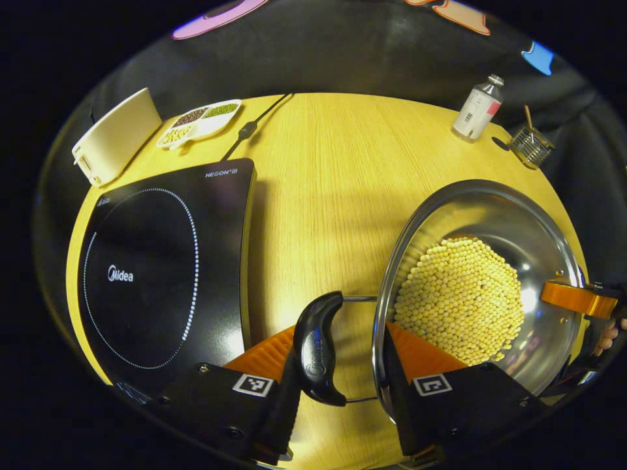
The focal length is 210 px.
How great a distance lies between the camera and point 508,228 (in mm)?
143

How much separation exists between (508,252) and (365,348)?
189mm

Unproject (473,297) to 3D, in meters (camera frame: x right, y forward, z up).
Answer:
(0.149, 0.147, -0.068)

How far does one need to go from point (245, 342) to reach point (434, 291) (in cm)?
15.9

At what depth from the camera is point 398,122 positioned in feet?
0.943

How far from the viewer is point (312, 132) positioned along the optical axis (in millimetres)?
269

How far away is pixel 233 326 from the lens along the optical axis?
0.118 m

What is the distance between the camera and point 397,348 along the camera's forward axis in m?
0.093

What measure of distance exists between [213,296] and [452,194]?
190 mm

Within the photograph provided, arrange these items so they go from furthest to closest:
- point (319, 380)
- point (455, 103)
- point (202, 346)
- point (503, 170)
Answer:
point (455, 103) → point (503, 170) → point (202, 346) → point (319, 380)

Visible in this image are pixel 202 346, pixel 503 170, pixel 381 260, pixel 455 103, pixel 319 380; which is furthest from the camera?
pixel 455 103

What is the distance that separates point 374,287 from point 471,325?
0.109 m

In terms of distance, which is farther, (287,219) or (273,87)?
(273,87)

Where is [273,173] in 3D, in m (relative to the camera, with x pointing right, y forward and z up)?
(-0.048, 0.232, 0.080)

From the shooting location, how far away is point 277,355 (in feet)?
0.319

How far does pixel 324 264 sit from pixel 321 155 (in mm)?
157

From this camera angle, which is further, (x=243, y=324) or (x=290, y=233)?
(x=290, y=233)

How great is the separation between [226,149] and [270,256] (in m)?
0.195

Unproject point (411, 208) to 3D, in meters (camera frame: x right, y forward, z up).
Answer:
(0.106, 0.207, 0.033)

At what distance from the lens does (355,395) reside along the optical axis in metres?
0.125

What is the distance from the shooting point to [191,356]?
0.107 metres

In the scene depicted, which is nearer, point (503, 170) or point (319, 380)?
point (319, 380)

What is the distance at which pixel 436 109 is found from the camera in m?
0.327
